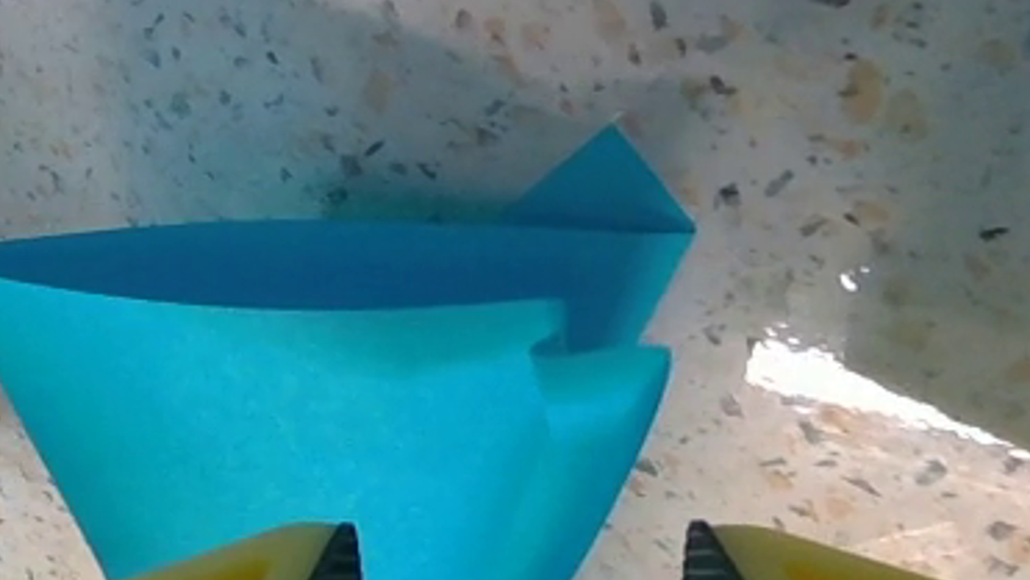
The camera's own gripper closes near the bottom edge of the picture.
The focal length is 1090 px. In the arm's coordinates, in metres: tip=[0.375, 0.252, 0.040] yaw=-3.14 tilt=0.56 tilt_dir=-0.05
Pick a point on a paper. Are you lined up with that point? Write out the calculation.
Paper: pixel (337, 384)
Spot straight below the gripper: (654, 415)
Offset right in the image ≈ -0.027 m
Offset up in the image ≈ 0.005 m
Image right, in the arm's axes = (cos(yaw), sin(yaw)) = (cos(-3.14), sin(-3.14)) = (-1.000, -0.002)
Image up, in the arm's axes = (-sin(yaw), cos(yaw)) = (0.002, -1.000)
Move = offset right · image right + offset up · image up = -0.027 · (-1.000, -0.002) + 0.005 · (0.002, -1.000) = (0.027, -0.005) m
Target = tip + move = (0.375, 0.252) + (0.027, -0.005) = (0.402, 0.247) m
Distance to move = √(0.027² + (-0.005)²) = 0.027 m
Lined up (within 0.02 m)? 0.027 ≥ 0.02, so no
